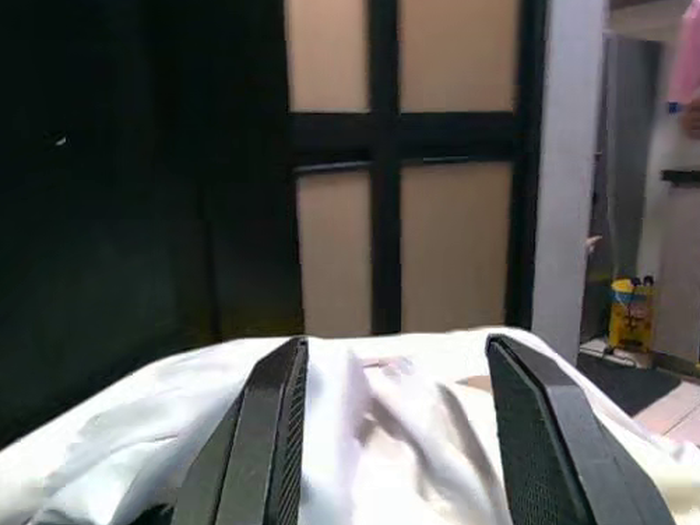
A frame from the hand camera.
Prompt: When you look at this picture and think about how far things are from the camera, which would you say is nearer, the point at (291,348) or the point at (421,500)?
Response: point at (291,348)

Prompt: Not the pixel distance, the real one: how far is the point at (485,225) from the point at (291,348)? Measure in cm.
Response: 91.5

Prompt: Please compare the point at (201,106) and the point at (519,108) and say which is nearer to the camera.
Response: point at (201,106)

